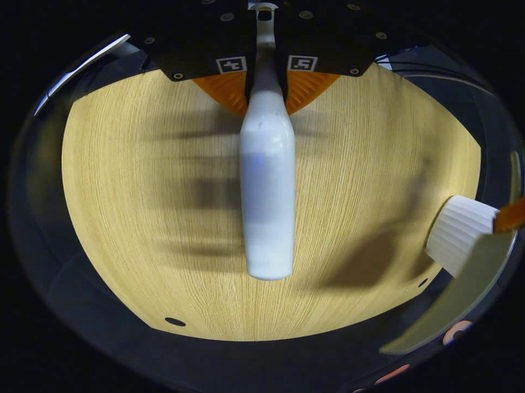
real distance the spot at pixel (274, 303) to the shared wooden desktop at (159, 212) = 9.2 inches.
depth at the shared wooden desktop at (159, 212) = 7.1 inches.
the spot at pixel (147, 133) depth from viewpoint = 5.9 inches.
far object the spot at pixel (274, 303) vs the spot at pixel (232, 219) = The spot at pixel (274, 303).
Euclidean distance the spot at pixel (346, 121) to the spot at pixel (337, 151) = 1.6 inches.
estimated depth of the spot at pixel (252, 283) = 8.9 inches.
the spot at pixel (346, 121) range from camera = 6.5 inches.
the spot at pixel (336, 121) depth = 6.5 inches.
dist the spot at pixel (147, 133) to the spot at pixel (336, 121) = 8.0 inches.
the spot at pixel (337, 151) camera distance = 7.0 inches.
